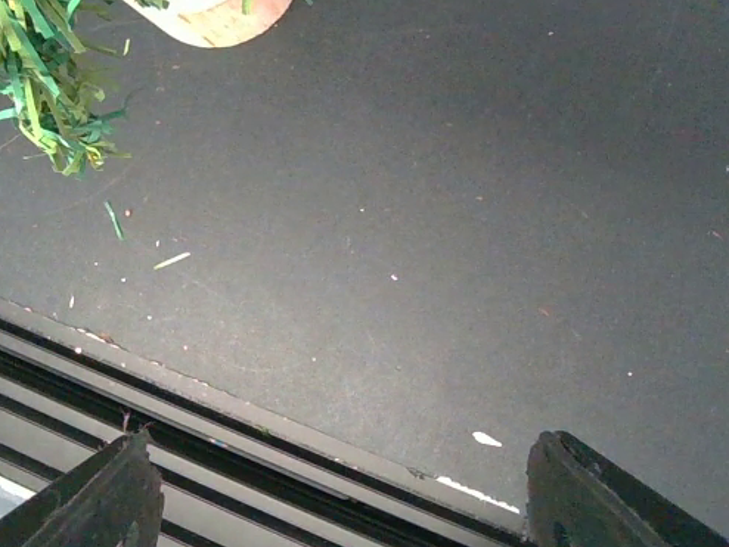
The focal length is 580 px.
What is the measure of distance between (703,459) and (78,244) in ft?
1.144

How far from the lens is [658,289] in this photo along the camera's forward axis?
29.2cm

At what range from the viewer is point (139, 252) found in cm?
31.5

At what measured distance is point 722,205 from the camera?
0.286m

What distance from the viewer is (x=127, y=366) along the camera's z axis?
324mm

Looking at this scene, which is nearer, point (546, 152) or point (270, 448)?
point (546, 152)

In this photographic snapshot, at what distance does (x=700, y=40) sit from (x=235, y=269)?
0.256 metres

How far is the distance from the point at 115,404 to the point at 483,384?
209 millimetres

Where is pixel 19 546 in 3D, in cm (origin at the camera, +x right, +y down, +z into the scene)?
(-3.5, 2.8, 5.7)

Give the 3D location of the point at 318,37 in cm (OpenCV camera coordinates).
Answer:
(-2.4, -12.3, 29.6)

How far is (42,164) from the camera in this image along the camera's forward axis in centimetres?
31.6

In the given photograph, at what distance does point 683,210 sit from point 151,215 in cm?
27.4

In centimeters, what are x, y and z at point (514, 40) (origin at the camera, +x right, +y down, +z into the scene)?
(7.4, -11.6, 28.8)

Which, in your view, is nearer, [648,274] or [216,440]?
[648,274]

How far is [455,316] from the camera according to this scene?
302mm

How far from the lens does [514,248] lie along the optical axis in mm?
296

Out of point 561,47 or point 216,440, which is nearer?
point 561,47

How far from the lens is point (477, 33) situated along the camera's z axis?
0.289 metres

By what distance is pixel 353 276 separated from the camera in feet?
1.001

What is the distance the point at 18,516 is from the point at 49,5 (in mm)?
104

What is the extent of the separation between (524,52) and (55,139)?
0.235 meters
